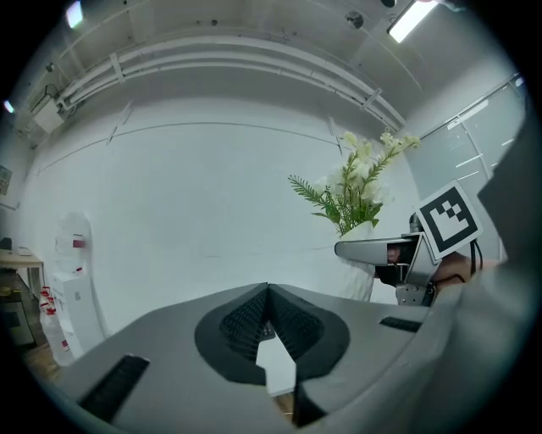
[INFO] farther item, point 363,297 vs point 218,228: point 218,228
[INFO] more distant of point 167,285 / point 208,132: point 208,132
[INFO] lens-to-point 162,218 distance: 31 inches
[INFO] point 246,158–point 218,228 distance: 25 inches
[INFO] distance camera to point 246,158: 41 inches
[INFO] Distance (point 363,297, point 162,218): 45 inches
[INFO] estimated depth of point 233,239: 34 inches
